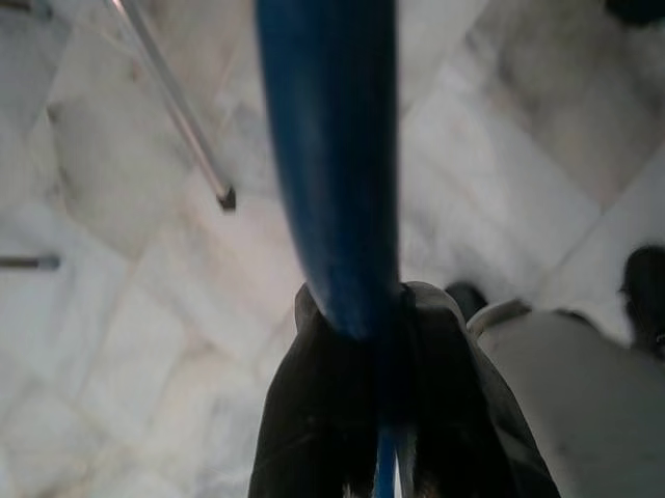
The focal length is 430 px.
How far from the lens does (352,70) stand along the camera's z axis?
61 mm

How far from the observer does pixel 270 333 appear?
0.69 meters

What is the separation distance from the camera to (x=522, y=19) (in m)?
0.60

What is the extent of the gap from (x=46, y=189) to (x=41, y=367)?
13.74 inches

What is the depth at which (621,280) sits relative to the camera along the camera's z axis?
1.918ft

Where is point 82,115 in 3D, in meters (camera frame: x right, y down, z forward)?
(-0.476, -0.256, 0.792)

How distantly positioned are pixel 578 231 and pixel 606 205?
0.05m

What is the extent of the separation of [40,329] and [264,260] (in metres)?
0.49

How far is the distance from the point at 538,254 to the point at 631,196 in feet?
0.48

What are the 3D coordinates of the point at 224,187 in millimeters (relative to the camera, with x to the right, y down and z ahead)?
(-175, -101, 673)

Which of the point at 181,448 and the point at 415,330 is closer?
the point at 415,330

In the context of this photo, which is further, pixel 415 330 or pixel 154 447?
pixel 154 447

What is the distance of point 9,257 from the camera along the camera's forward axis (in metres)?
0.77

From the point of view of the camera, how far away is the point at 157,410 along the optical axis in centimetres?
74.8

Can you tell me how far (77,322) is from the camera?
2.592 ft

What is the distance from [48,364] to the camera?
2.675 ft

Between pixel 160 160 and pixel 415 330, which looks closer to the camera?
pixel 415 330
